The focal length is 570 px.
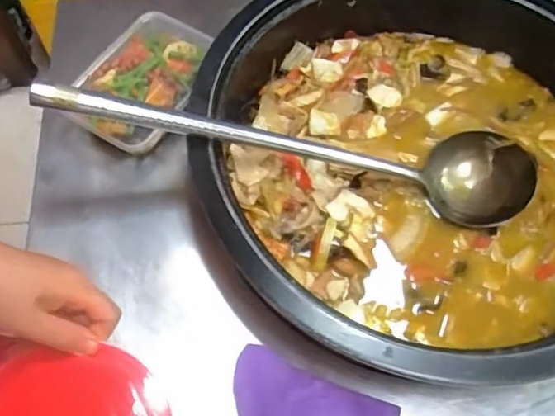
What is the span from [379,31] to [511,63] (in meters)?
0.170

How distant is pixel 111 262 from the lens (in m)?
0.563

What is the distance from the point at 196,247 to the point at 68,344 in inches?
6.49

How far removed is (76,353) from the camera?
46.0cm

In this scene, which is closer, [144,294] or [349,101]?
[144,294]

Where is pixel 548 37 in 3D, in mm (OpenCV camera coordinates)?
(313, -197, 663)

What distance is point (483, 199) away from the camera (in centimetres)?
64.0

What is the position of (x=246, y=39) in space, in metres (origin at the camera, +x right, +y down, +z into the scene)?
(-0.034, -0.184, 0.627)

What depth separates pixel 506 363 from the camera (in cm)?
45.6

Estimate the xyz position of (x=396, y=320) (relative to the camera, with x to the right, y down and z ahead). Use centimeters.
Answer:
(12.1, 11.5, 58.4)

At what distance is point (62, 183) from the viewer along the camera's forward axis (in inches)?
23.76

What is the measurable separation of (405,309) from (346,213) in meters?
0.120

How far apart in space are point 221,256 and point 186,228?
0.049m

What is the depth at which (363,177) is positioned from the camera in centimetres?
63.8

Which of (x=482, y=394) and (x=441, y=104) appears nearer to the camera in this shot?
(x=482, y=394)

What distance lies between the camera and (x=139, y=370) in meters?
0.463

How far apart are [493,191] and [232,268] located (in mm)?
307

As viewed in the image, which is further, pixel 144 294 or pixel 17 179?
pixel 17 179

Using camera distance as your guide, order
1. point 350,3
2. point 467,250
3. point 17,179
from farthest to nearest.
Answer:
point 17,179, point 350,3, point 467,250

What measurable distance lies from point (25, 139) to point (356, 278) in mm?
1327

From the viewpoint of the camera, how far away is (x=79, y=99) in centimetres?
51.0

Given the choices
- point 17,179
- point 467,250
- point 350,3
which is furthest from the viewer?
point 17,179

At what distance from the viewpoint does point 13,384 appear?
17.78 inches
